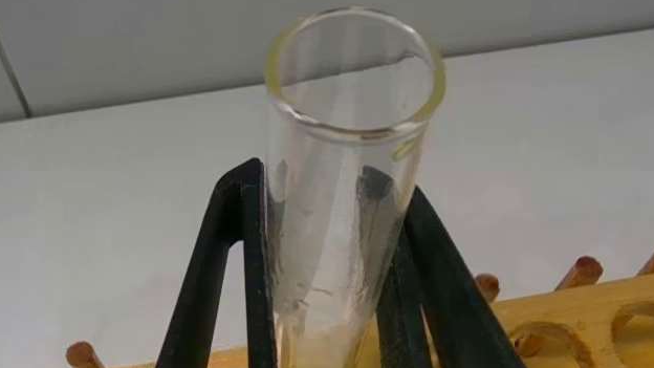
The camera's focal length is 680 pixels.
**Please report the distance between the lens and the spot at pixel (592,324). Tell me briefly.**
Depth: 184mm.

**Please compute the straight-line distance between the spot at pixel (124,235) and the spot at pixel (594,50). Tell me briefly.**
Just about 268mm.

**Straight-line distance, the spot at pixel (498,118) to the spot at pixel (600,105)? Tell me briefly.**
Roughly 53mm.

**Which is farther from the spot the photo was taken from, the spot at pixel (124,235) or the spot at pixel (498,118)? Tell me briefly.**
Probably the spot at pixel (498,118).

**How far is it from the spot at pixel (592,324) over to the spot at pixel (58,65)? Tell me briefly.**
They're about 261mm apart.

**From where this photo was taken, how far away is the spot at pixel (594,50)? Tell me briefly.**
Around 384mm.

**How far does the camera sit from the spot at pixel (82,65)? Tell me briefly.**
It's 325mm away.

